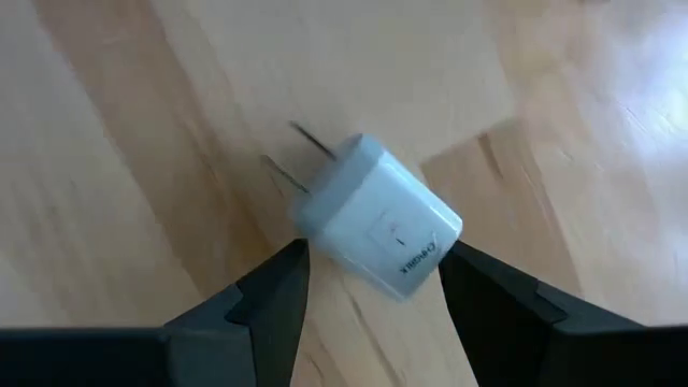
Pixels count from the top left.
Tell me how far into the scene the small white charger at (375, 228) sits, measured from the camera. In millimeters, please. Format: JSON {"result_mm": 90}
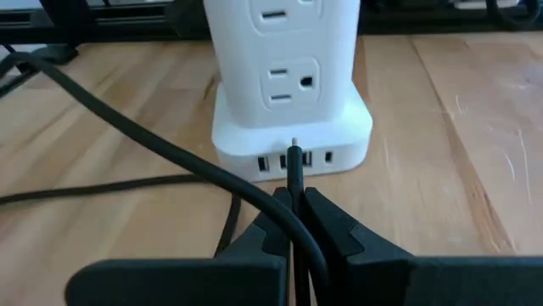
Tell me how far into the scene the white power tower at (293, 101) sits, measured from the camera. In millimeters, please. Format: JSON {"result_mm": 122}
